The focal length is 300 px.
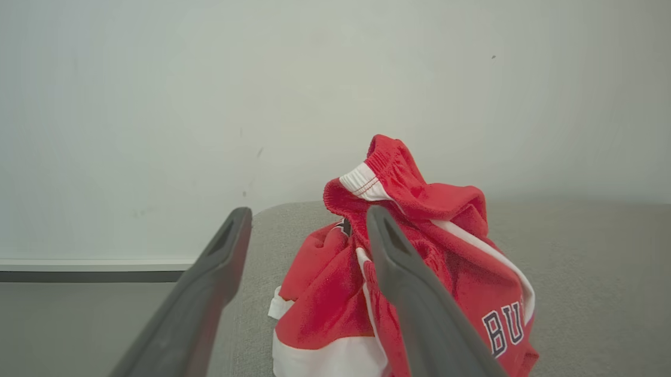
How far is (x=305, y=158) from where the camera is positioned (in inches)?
20.71

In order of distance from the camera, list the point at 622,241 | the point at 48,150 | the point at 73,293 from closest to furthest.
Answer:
the point at 622,241 → the point at 48,150 → the point at 73,293

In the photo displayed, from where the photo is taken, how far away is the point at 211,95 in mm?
449

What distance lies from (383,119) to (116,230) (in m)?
0.567

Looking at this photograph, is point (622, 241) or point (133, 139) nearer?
point (622, 241)

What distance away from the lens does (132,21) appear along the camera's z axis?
1.261 feet

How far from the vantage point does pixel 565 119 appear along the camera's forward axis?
534mm

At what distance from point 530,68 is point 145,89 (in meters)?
0.600

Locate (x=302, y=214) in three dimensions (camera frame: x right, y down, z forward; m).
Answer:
(-0.043, 0.035, 0.382)

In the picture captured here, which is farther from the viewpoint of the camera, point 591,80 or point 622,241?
point 591,80

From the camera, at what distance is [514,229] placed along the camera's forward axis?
1.259 ft

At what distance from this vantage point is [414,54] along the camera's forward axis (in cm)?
45.2

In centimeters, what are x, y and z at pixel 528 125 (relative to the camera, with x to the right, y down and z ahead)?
(34.4, -11.1, 53.5)

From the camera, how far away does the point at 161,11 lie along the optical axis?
15.09 inches

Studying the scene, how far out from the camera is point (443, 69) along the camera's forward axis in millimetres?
469

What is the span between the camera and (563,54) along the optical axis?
470 mm

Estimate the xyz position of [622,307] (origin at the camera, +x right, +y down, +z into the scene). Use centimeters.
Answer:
(29.0, 12.0, 28.4)

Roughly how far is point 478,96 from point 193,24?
0.447m

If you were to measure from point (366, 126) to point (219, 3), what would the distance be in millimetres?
278

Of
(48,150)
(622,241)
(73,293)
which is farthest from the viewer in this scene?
(73,293)

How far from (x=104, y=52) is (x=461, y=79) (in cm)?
53.5

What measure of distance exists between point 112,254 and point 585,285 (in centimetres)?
79.7

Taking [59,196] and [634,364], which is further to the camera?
[59,196]
